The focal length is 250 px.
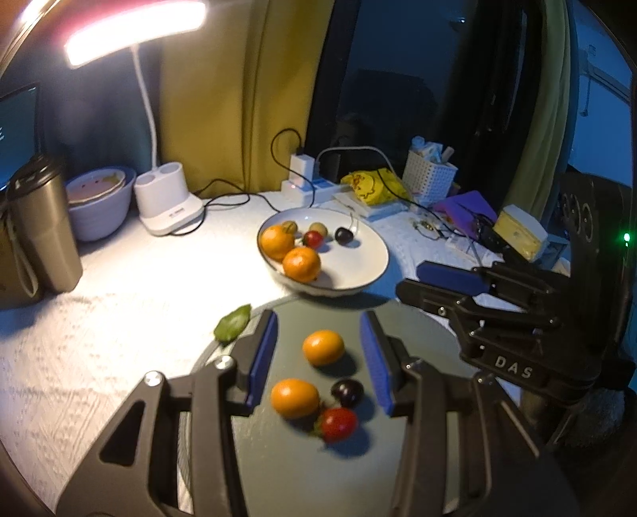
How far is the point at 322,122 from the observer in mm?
479

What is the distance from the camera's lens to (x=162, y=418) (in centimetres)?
5.1

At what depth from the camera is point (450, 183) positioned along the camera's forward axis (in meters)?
0.52

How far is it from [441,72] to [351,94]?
0.41 metres

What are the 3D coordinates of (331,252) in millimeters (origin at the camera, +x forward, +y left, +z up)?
(341, -20, 6)

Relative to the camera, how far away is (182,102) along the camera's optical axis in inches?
10.92

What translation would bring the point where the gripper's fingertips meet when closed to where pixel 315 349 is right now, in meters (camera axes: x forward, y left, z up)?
(0.067, 0.001, -0.045)

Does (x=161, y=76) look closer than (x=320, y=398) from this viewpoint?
No

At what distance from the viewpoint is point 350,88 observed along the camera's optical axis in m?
0.46

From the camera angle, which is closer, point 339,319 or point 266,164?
point 339,319

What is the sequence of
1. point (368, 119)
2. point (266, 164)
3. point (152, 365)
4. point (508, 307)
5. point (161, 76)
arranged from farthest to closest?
point (368, 119) > point (266, 164) > point (508, 307) > point (161, 76) > point (152, 365)

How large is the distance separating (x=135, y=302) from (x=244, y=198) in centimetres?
28.6

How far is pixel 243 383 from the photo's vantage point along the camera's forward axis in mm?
71

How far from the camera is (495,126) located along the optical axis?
2.396ft

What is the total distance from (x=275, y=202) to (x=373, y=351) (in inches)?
15.53

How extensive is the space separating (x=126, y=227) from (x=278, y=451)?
38.2 cm

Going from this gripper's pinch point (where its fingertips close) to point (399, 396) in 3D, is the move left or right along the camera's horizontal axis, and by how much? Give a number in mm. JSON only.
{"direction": "right", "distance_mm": 27}

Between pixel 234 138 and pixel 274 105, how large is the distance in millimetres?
89

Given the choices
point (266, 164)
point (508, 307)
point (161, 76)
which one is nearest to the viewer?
point (161, 76)

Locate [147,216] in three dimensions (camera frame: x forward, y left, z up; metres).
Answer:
(0.319, 0.272, 0.064)

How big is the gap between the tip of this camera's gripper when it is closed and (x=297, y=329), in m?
0.12

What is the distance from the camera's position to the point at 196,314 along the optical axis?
9.04 inches

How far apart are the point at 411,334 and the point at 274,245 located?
19.3 centimetres

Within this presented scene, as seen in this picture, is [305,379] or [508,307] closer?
[305,379]

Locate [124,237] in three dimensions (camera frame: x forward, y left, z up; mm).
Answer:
(289, 297, 30)

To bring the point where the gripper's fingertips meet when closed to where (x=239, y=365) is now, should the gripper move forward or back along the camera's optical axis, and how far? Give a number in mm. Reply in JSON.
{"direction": "back", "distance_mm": 54}

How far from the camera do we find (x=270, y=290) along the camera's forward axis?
0.908 feet
